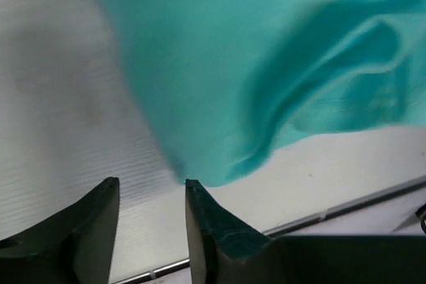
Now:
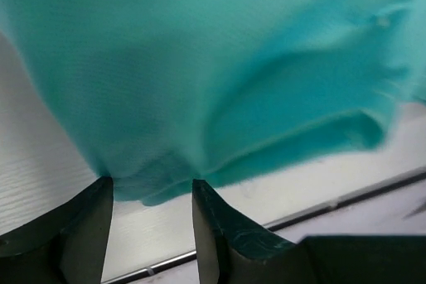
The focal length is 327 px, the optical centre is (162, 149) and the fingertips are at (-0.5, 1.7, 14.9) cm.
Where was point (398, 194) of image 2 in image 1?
[383, 207]
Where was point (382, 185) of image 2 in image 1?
[369, 198]
